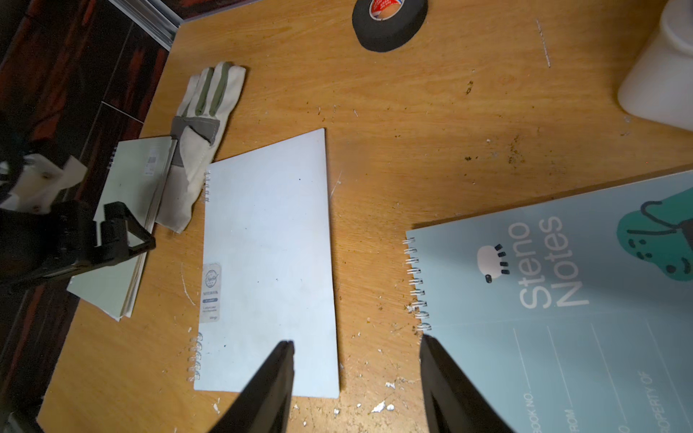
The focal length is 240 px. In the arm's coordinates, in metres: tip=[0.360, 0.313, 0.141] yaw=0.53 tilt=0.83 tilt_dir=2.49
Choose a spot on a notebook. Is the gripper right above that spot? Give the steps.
Notebook: at (552, 291)
Going straight down, the gripper lands at: (407, 321)
Error right in the image ≈ 0.106 m
Error up in the image ≈ 0.024 m
Image right, in the arm's axes = (cos(yaw), sin(yaw)) = (cos(0.53), sin(0.53)) = (0.863, 0.506)
Image up, in the arm's axes = (-sin(yaw), cos(yaw)) = (-0.506, 0.863)
Move = error right × image right + error up × image up = 0.106 × (0.863, 0.506) + 0.024 × (-0.506, 0.863) = (0.079, 0.074) m
New position = tip + move = (0.360, 0.313) + (0.079, 0.074) = (0.439, 0.387) m
Distance to move = √(0.079² + 0.074²) = 0.108 m
Lined up (within 0.02 m)? 0.108 ≥ 0.02, so no
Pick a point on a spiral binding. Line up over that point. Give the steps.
Spiral binding: at (193, 368)
Going straight down, the gripper lands at: (407, 321)
Error right in the image ≈ -0.252 m
Error up in the image ≈ -0.062 m
Image right, in the arm's axes = (cos(yaw), sin(yaw)) = (cos(0.53), sin(0.53)) = (0.863, 0.506)
Image up, in the arm's axes = (-sin(yaw), cos(yaw)) = (-0.506, 0.863)
Move = error right × image right + error up × image up = -0.252 × (0.863, 0.506) + (-0.062) × (-0.506, 0.863) = (-0.186, -0.181) m
New position = tip + move = (0.360, 0.313) + (-0.186, -0.181) = (0.174, 0.132) m
Distance to move = √((-0.186)² + (-0.181)²) = 0.260 m
Lined up before the move (within 0.02 m)? 0.260 ≥ 0.02, so no
